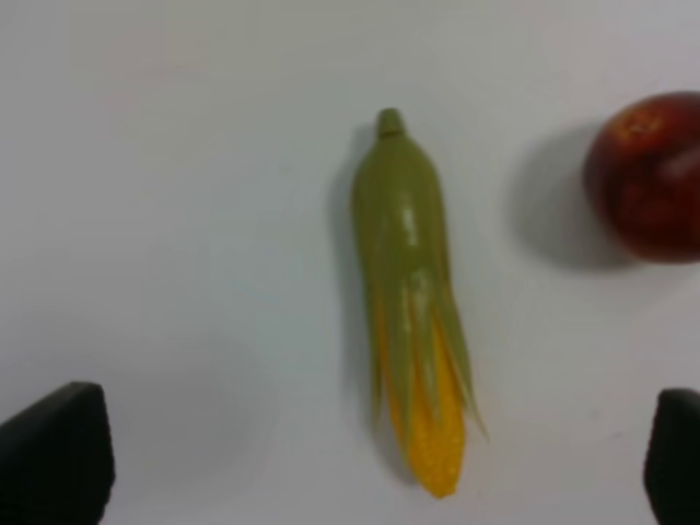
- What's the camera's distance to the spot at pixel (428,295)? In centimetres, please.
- Around 32.2cm.
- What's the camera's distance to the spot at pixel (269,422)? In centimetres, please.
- Around 38.6cm.
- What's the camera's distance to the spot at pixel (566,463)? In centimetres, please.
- Around 36.0cm.
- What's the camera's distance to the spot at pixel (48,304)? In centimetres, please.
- Around 39.9cm.
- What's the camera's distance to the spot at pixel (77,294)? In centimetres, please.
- Around 39.7cm.
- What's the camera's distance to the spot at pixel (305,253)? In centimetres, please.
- Around 38.1cm.
